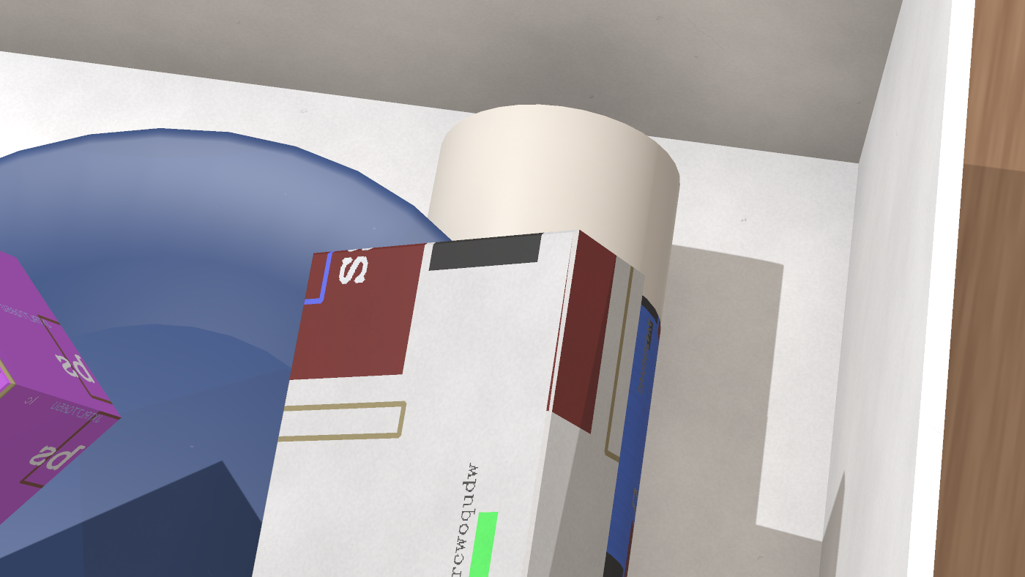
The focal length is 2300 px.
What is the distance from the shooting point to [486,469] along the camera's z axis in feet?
1.47

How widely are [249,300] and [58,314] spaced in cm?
4.6

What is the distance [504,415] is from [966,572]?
162 millimetres

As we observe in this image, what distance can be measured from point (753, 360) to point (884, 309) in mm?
102

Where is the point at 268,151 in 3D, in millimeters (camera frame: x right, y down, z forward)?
(-57, -32, 538)

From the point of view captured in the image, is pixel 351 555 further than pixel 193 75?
No

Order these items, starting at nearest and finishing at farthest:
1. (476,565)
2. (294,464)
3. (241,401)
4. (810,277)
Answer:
(476,565)
(294,464)
(241,401)
(810,277)

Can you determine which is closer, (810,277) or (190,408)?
(190,408)

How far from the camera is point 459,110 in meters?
0.61

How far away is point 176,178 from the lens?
0.54m

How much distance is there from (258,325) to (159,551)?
0.06 meters

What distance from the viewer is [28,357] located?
1.423ft

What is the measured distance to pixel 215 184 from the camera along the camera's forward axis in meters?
0.54

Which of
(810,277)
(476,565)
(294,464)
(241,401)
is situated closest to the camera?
(476,565)

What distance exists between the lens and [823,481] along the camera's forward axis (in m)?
0.57

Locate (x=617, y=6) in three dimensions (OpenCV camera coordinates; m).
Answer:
(0.025, -0.068, 0.559)

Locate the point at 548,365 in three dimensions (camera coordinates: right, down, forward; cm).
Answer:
(0.7, 1.5, 44.7)

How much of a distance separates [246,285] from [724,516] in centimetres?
12.9

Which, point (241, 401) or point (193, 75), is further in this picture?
point (193, 75)

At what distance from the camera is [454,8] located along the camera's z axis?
0.57 metres

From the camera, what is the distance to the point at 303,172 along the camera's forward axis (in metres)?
0.54

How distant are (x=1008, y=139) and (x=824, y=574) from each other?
143mm

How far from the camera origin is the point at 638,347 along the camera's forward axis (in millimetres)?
532
